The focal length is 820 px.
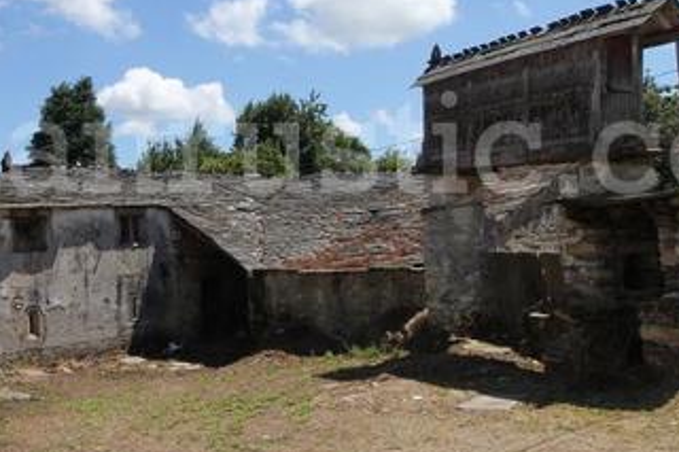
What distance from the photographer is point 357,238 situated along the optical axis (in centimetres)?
2013

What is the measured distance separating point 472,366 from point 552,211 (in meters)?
3.53

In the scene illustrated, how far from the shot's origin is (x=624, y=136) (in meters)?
15.8

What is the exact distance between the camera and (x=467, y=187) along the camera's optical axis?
60.4 ft

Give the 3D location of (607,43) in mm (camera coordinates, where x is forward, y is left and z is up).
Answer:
(15793, -4808, 3375)

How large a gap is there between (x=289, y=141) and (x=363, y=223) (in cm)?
2099

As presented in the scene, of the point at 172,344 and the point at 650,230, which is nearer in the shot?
the point at 650,230

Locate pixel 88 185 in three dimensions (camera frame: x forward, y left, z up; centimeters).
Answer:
(2008, 637, 100)

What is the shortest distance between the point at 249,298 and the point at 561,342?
9.48 m

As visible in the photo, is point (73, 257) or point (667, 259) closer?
point (667, 259)

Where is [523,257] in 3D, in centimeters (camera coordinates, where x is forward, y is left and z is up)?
(1522, -312, -52)

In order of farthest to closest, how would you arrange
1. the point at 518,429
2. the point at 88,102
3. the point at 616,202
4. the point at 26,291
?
the point at 88,102 → the point at 26,291 → the point at 616,202 → the point at 518,429

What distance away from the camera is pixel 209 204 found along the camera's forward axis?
2170cm

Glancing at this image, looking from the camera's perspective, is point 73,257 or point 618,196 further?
point 73,257

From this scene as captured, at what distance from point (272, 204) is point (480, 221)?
26.8 ft

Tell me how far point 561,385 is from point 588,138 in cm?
572

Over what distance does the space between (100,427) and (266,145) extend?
31407 millimetres

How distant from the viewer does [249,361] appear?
17.9 meters

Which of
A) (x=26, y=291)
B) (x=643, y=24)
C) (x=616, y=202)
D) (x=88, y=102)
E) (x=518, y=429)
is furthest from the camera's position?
(x=88, y=102)

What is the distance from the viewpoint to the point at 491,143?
698 inches

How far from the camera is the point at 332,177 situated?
2444cm

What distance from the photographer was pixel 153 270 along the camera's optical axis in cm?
2040

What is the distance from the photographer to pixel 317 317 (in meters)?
19.0
